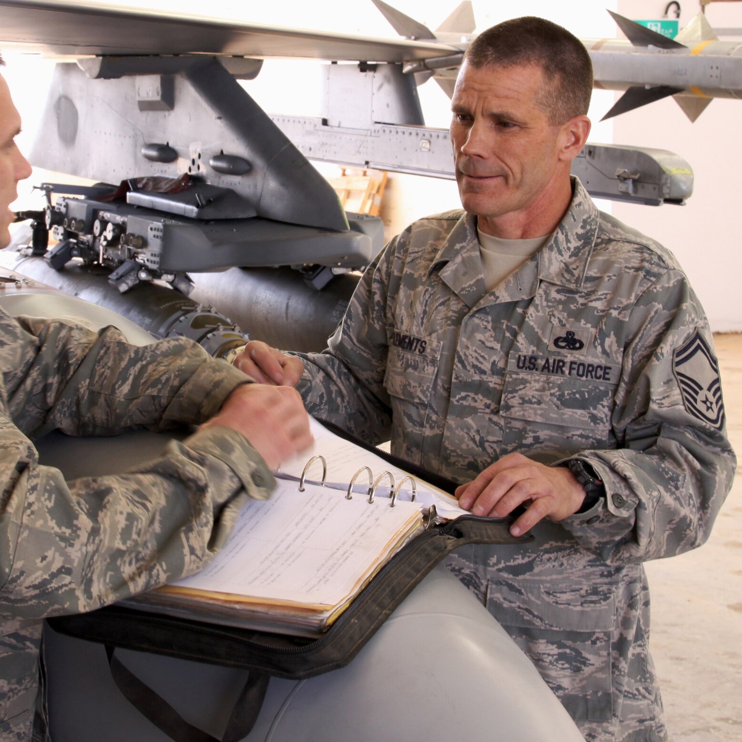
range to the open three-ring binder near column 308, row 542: 1303 millimetres
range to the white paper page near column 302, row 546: 1298 millimetres
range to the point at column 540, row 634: 1632 millimetres
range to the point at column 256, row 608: 1228 millimetres
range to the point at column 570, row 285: 1629 millimetres
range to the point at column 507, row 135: 1647 millimetres
